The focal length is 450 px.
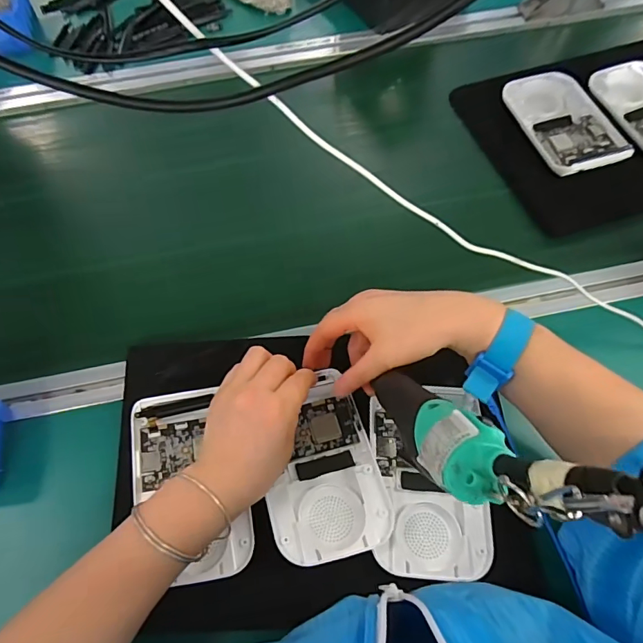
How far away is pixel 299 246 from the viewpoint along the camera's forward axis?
754 mm

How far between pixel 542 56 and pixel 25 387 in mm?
852

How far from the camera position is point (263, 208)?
75.7cm

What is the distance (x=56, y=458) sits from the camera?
0.409 m

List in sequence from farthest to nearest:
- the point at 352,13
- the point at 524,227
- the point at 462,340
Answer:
the point at 352,13
the point at 524,227
the point at 462,340

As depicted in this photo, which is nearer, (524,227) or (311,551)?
(311,551)

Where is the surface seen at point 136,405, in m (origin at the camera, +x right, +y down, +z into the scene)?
(-0.167, 0.076, 0.391)

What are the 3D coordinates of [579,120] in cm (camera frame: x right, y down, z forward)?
(30.5, -23.8, 59.6)

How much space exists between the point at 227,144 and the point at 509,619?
0.701 m

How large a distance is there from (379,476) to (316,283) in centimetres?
43.3

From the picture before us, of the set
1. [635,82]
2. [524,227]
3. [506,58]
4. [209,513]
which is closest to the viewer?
[209,513]

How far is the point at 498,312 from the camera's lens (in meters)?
0.338

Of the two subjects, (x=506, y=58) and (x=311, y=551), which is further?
(x=506, y=58)

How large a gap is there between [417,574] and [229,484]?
0.164 meters

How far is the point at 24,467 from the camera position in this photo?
393mm

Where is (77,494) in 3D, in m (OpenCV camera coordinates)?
(-0.240, 0.170, 0.416)

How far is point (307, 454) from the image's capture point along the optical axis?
386 millimetres

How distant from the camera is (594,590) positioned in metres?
0.319

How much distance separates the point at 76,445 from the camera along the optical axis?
424 mm

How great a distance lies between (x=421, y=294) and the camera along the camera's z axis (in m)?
0.358

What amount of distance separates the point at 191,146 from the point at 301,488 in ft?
1.907

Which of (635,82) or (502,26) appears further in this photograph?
(502,26)

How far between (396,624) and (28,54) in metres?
0.850
